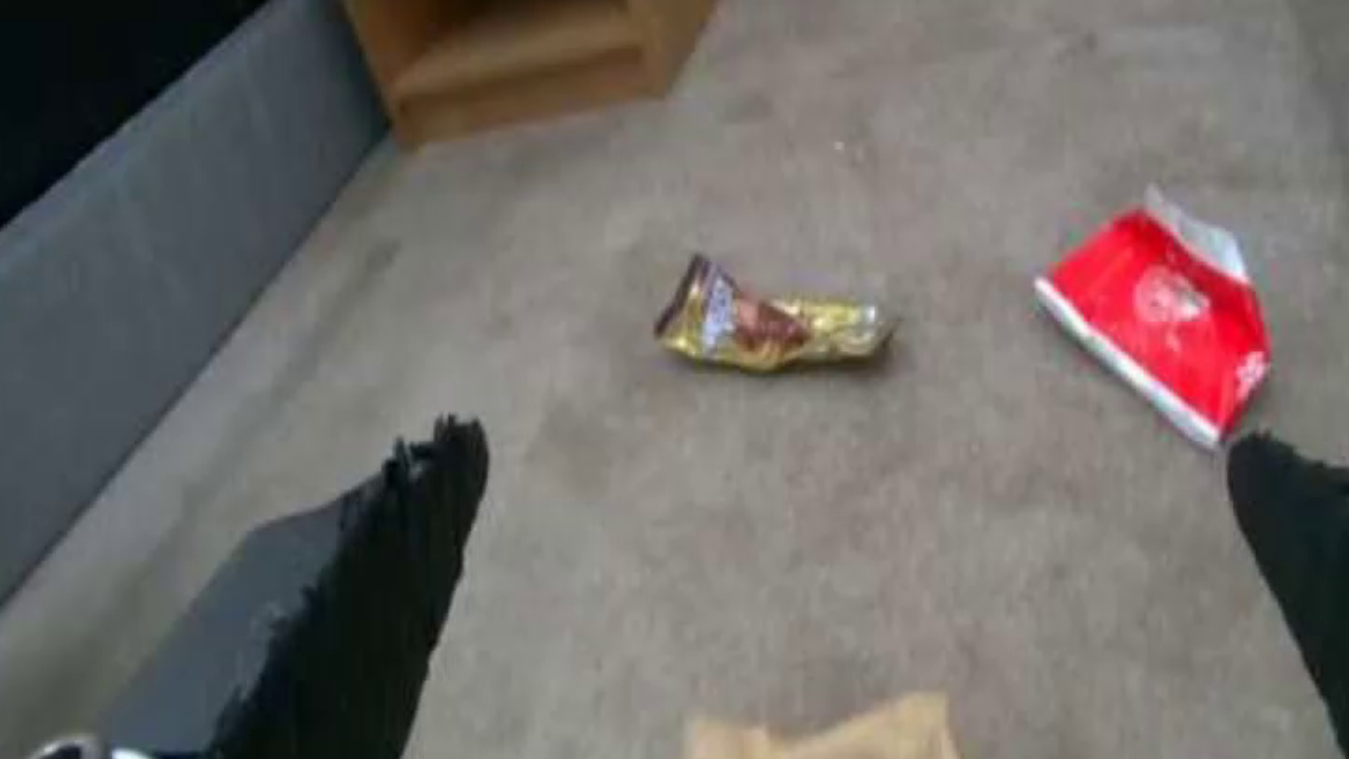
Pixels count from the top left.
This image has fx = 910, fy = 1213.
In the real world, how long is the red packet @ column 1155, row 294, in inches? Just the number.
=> 5.8
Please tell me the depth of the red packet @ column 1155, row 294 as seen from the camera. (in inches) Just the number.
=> 23.9
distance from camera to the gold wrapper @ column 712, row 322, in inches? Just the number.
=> 29.8
